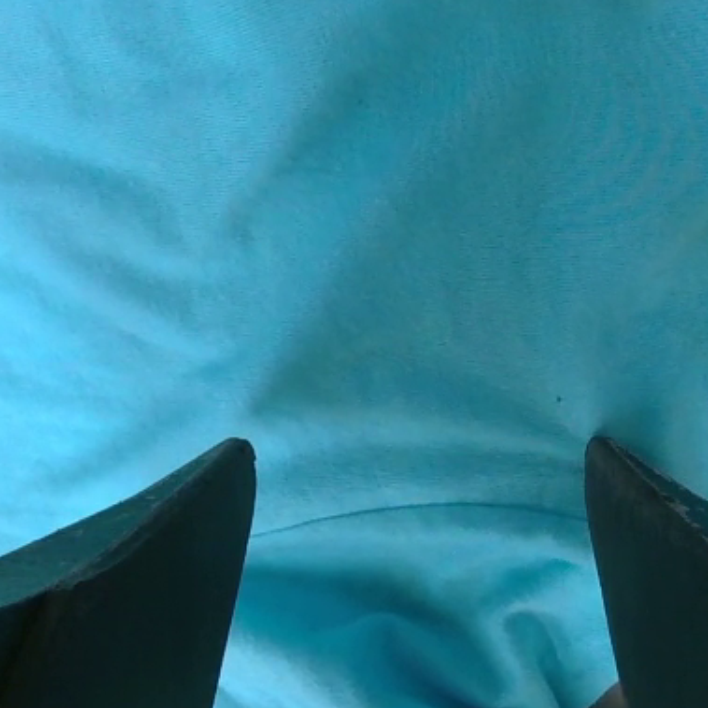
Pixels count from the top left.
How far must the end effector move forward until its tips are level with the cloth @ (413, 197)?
Roughly 0.029 metres.
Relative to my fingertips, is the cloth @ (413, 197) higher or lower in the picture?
Higher.
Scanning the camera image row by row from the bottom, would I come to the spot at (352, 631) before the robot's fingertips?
Yes.
